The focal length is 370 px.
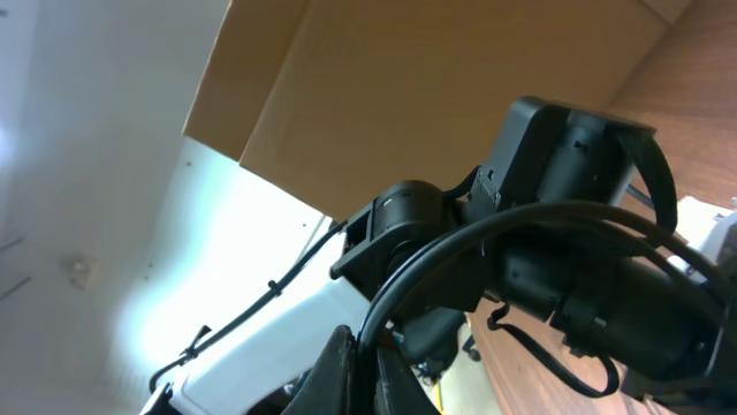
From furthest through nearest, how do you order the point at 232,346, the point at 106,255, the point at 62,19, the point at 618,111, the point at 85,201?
the point at 106,255, the point at 85,201, the point at 62,19, the point at 618,111, the point at 232,346

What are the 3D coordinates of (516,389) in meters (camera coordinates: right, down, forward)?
(0.243, 0.292, 0.594)

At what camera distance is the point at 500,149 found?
213mm

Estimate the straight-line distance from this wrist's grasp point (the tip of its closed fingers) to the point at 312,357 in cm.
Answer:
16.6

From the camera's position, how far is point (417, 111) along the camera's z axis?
774 mm

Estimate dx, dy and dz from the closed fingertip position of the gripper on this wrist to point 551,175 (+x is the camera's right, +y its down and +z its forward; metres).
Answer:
(0.097, -0.051, 0.099)

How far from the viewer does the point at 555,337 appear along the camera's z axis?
22.60 inches

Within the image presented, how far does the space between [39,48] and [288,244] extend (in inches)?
69.43

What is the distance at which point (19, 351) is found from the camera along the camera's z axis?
9.693 ft

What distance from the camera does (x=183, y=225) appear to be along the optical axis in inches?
96.02

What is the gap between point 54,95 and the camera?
214.7 cm

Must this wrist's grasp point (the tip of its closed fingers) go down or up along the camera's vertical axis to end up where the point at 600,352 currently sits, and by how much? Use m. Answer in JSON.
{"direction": "down", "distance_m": 0.045}

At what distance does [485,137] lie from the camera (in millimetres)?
787

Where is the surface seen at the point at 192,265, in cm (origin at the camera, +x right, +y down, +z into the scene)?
(-117.9, 40.5, 255.1)

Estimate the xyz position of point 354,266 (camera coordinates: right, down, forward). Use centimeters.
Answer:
(-0.6, 3.4, 21.1)

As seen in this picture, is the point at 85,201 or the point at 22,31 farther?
the point at 85,201

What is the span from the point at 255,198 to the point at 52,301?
6.066ft

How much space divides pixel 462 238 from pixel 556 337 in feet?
1.904

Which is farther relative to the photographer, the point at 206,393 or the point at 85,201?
the point at 85,201

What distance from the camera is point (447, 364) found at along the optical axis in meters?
2.156

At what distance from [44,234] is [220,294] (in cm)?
125.8

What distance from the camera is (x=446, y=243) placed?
0.096 meters

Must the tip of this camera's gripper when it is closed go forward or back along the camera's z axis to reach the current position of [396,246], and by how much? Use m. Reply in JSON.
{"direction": "forward", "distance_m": 0.109}

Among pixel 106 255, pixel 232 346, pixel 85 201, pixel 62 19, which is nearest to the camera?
pixel 232 346

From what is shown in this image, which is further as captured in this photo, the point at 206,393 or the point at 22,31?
the point at 22,31

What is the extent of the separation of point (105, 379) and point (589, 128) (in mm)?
3887

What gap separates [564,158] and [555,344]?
19.07 inches
